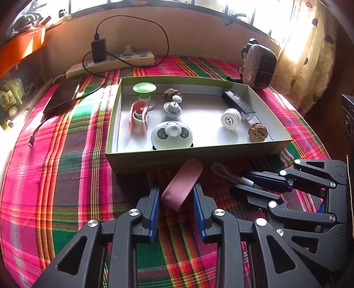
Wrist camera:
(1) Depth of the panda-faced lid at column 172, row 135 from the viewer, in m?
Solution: 0.141 meters
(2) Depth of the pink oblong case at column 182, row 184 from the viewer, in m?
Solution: 0.109 meters
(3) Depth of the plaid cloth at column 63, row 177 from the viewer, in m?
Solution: 0.114 meters
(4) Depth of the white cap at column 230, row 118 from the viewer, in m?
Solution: 0.179 meters
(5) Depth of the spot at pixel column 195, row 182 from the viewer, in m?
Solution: 0.112 meters
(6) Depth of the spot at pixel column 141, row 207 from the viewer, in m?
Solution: 0.084 meters
